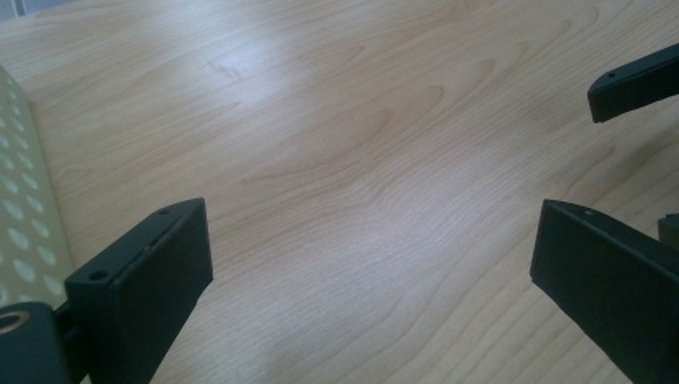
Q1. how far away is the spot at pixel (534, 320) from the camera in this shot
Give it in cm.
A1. 14.9

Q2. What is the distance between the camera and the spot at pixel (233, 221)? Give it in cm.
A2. 17.6

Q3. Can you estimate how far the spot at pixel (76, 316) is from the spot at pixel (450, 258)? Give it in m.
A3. 0.145

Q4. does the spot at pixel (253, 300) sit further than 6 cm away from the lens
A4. Yes

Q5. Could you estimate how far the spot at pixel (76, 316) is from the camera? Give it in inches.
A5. 2.3

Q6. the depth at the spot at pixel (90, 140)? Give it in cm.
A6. 20.6

